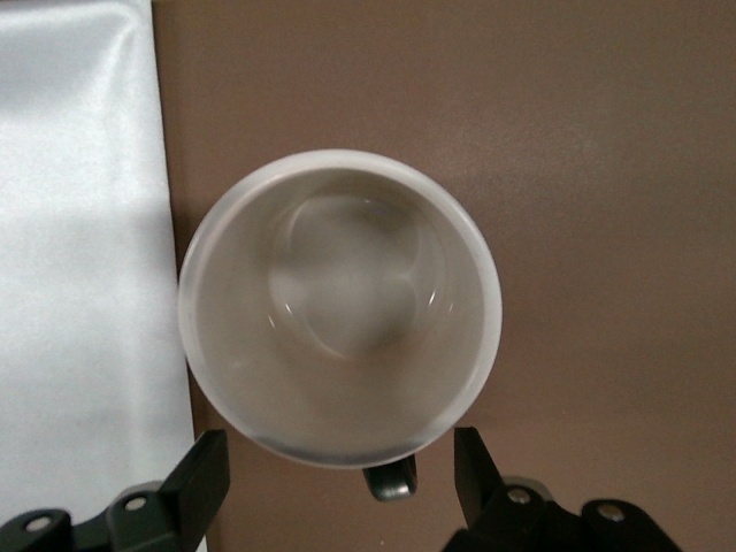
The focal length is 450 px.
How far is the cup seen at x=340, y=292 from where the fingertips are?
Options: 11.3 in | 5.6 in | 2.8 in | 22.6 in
2.8 in

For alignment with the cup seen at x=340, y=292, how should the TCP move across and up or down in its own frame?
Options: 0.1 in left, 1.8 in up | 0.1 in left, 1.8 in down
0.1 in left, 1.8 in up

